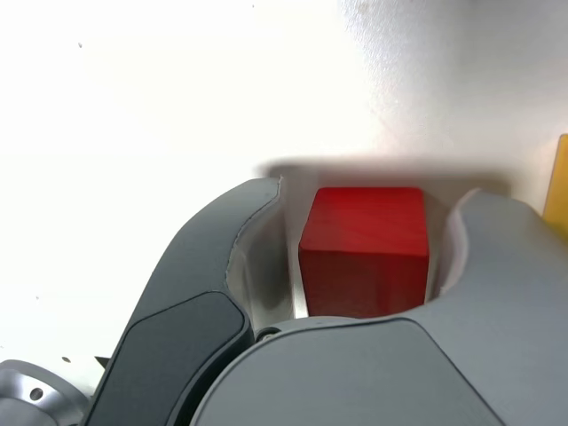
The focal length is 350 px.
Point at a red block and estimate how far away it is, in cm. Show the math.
Location: (364, 244)
Endpoints: (299, 252), (428, 252)
Size in the image = 428 − 299 = 129 px
Physical size ≈ 3.9 cm
Depth = focal length × physical size / size in the image = 350 × 3.9 / 129 = 10.6 cm
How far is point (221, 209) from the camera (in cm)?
10.0
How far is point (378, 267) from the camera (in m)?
0.106
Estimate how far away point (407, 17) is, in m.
0.102
